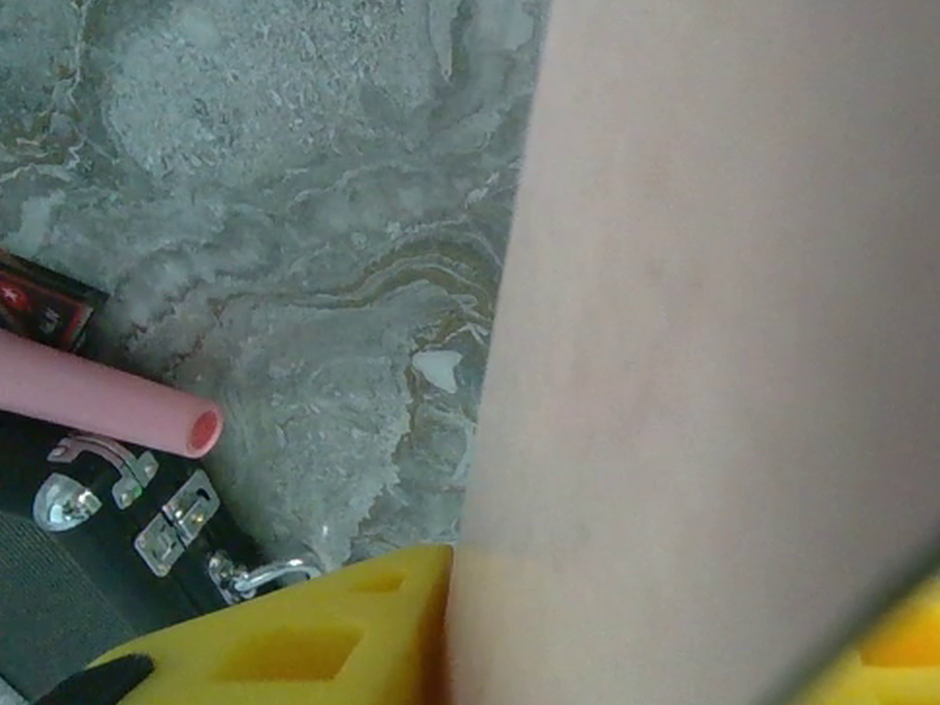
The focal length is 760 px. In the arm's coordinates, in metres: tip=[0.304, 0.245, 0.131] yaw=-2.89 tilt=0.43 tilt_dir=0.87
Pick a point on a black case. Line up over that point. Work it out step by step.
Black case: at (70, 574)
Where the gripper would land: (757, 137)
Error right in the picture ~ -0.242 m
Error up in the picture ~ -0.200 m
Picture right, in the arm's axes = (cos(yaw), sin(yaw)) = (cos(-2.89), sin(-2.89)) = (-0.969, -0.249)
Picture up, in the arm's axes = (-sin(yaw), cos(yaw)) = (0.249, -0.969)
Move = error right * picture right + error up * picture up = -0.242 * (-0.969, -0.249) + (-0.200) * (0.249, -0.969) = (0.185, 0.254) m
Goal = tip + move = (0.304, 0.245) + (0.185, 0.254) = (0.489, 0.499) m
Length of the move = sqrt(0.185**2 + 0.254**2) = 0.314 m
Already lined up (within 0.02 m)? 0.314 >= 0.02, so no
